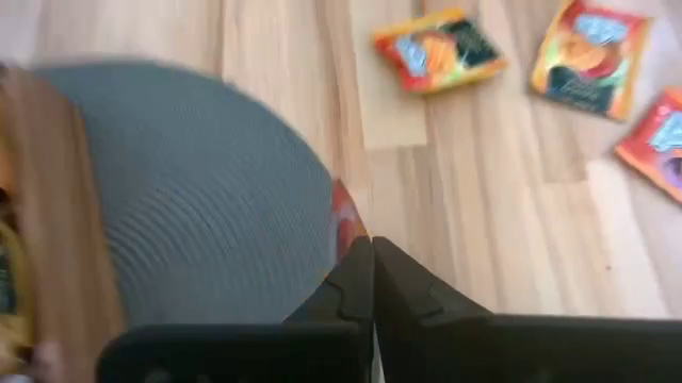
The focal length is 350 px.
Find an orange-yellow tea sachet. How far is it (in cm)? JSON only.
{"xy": [595, 40], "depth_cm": 23.0}
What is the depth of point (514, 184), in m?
0.214
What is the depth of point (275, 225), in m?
0.208
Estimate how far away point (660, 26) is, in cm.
24.3
